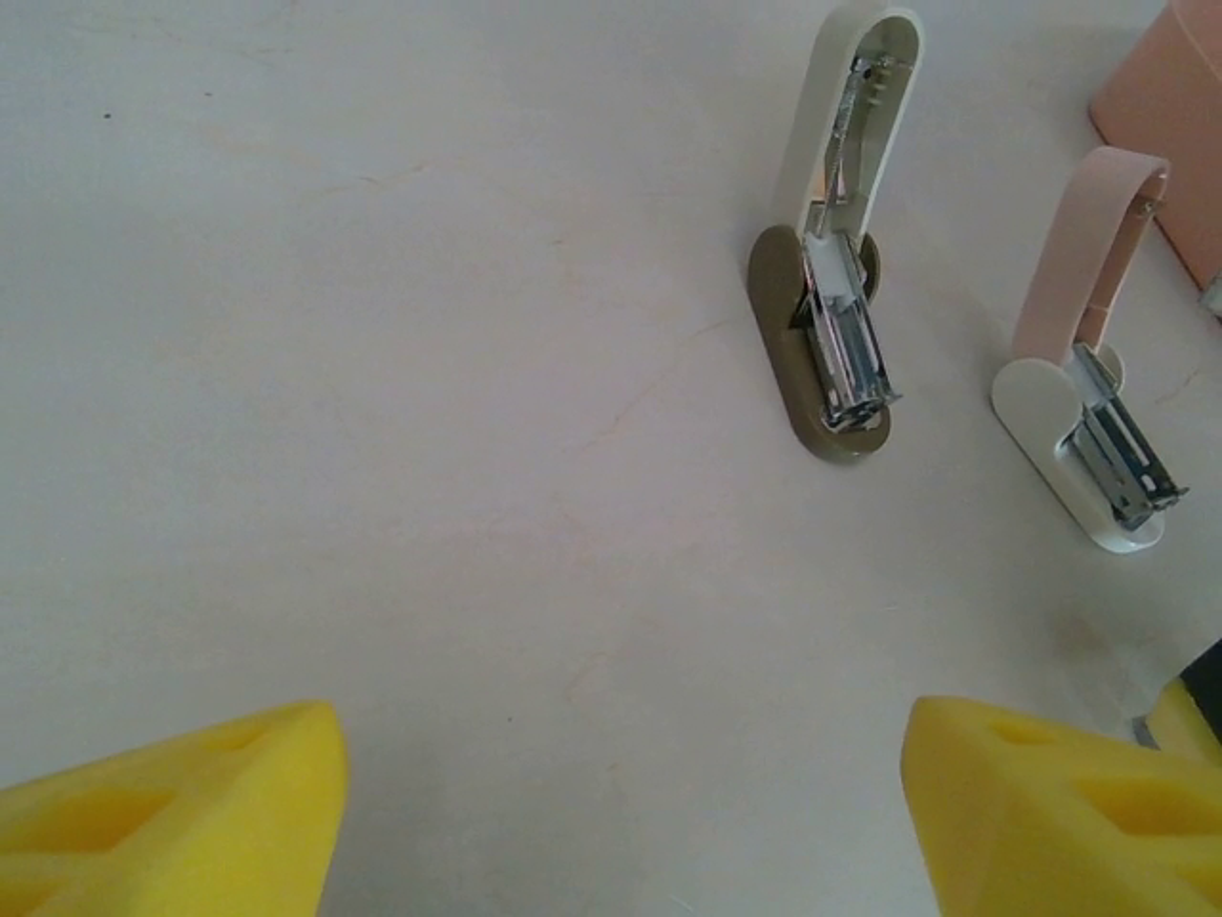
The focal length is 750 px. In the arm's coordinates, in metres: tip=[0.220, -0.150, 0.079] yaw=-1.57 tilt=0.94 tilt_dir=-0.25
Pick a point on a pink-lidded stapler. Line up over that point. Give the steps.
Pink-lidded stapler: pixel (1058, 402)
Going straight down, the gripper lands at: (519, 767)
Error right in the picture ≈ 0.144 m
Error up in the picture ≈ 0.095 m
Picture right, in the arm's axes = (cos(yaw), sin(yaw)) = (cos(-1.57), sin(-1.57)) = (0.001, -1.000)
Picture up, in the arm's axes = (-sin(yaw), cos(yaw)) = (1.000, 0.001)
Move = error right × picture right + error up × picture up = 0.144 × (0.001, -1.000) + 0.095 × (1.000, 0.001) = (0.095, -0.144) m
New position = tip + move = (0.220, -0.150) + (0.095, -0.144) = (0.315, -0.294) m
Length of the move = √(0.095² + (-0.144)²) = 0.173 m
Lined up before the move (within 0.02 m)? 0.173 ≥ 0.02, so no
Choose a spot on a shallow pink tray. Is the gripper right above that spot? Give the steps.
Shallow pink tray: pixel (1159, 104)
Going straight down, the gripper lands at: (519, 767)
Error right in the picture ≈ 0.228 m
Error up in the picture ≈ 0.233 m
Picture right, in the arm's axes = (cos(yaw), sin(yaw)) = (cos(-1.57), sin(-1.57)) = (0.001, -1.000)
Picture up, in the arm's axes = (-sin(yaw), cos(yaw)) = (1.000, 0.001)
Move = error right × picture right + error up × picture up = 0.228 × (0.001, -1.000) + 0.233 × (1.000, 0.001) = (0.233, -0.228) m
New position = tip + move = (0.220, -0.150) + (0.233, -0.228) = (0.453, -0.378) m
Length of the move = √(0.233² + (-0.228)²) = 0.326 m
Lined up (within 0.02 m)? 0.326 ≥ 0.02, so no
